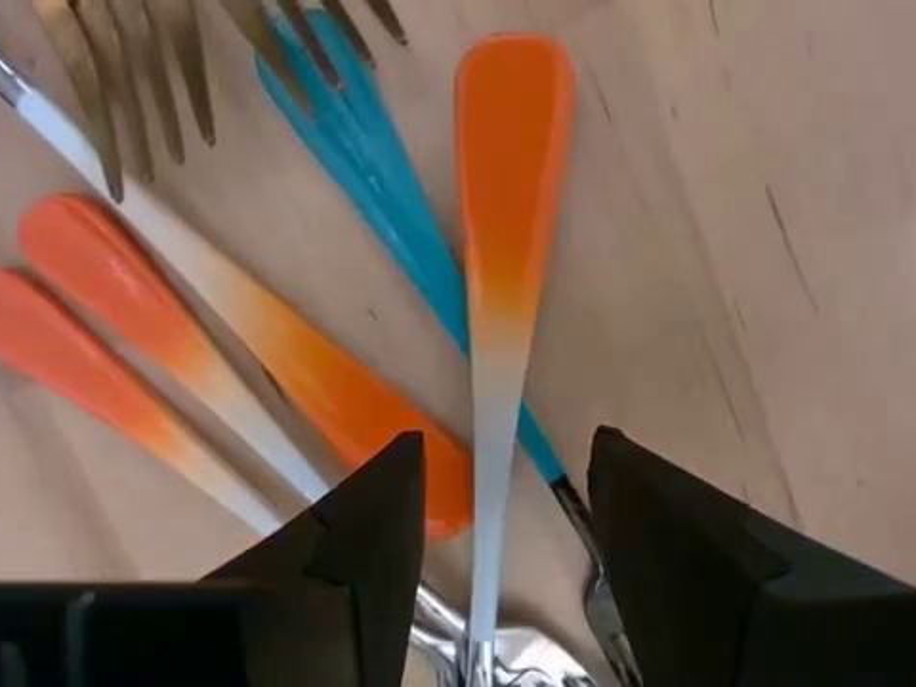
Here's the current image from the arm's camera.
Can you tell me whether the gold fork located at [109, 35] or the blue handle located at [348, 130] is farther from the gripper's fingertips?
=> gold fork
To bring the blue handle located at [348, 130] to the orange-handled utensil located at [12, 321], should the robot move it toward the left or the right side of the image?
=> left
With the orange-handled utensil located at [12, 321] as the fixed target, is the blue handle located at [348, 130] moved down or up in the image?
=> down
